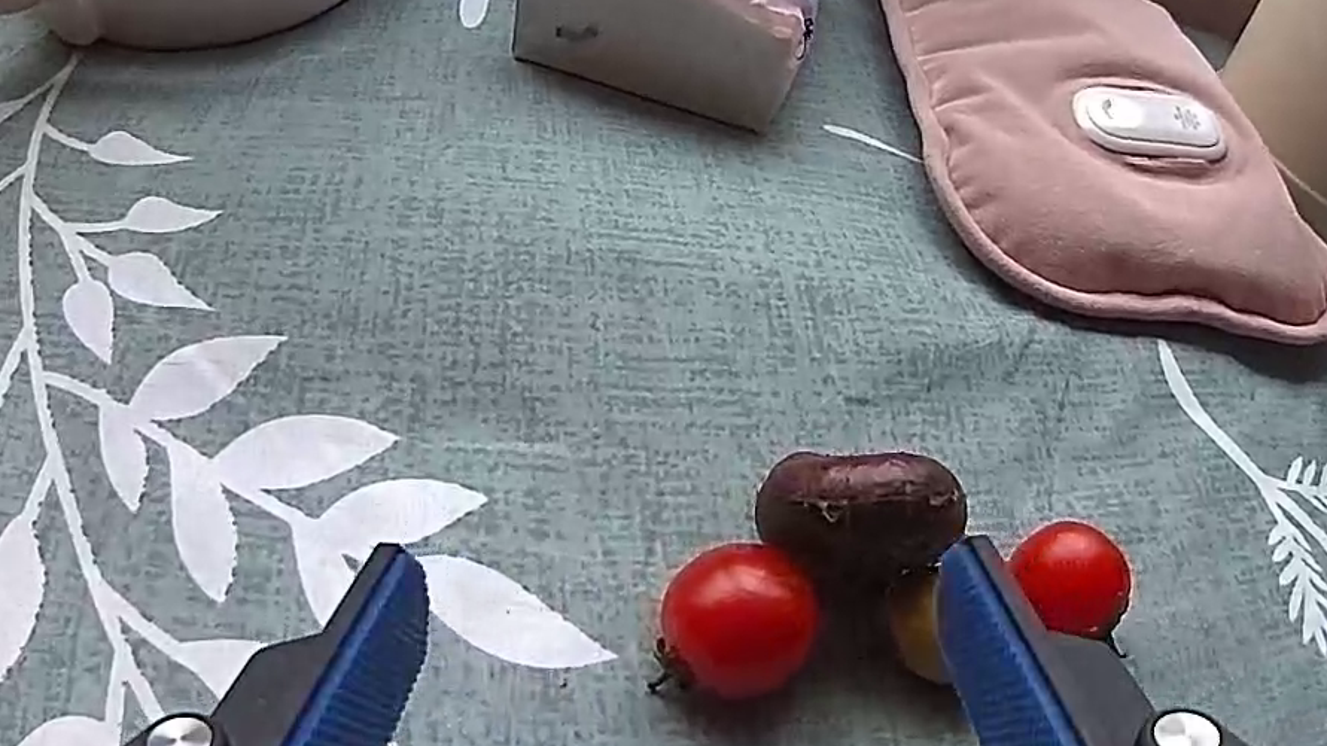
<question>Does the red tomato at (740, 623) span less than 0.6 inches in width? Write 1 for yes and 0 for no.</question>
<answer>0</answer>
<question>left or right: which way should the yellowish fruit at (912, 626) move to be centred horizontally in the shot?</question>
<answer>Left.</answer>
